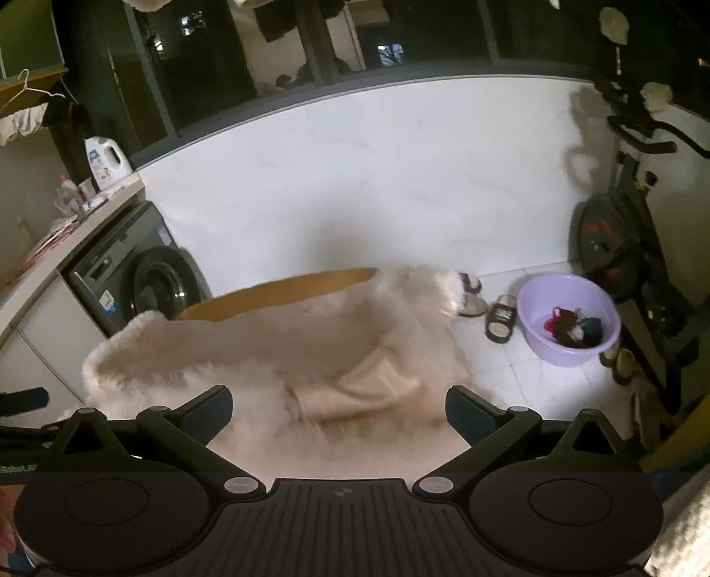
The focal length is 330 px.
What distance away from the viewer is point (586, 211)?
1.107 m

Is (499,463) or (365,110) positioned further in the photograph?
(365,110)

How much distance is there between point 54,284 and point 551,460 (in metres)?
1.253

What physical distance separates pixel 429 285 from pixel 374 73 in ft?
3.845

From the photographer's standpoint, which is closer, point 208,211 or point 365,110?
point 365,110

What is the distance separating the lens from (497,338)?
4.172 ft

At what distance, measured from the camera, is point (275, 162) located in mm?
1274

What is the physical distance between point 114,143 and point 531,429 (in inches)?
70.15

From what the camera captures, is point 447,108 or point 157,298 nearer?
point 447,108

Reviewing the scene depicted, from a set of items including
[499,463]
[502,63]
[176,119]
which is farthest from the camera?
[176,119]

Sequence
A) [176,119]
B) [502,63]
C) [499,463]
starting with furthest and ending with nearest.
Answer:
[176,119] → [502,63] → [499,463]

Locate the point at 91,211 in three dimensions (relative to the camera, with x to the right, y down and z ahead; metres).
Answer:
(-1.002, -0.427, 1.085)

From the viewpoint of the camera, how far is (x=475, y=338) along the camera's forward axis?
1308 millimetres

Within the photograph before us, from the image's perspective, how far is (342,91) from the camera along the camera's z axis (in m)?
1.104

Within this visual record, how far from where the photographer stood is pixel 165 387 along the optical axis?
9.96 inches

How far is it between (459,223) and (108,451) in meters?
1.534

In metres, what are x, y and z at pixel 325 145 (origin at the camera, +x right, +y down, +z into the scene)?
(-0.032, -0.666, 1.221)

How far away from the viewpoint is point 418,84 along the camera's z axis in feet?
3.364

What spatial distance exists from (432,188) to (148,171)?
4.160ft

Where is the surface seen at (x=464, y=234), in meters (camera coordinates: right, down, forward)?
(0.595, -0.363, 1.430)

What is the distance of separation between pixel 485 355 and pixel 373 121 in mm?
1012

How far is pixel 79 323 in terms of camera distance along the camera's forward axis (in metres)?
0.933

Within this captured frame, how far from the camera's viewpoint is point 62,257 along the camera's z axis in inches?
33.81
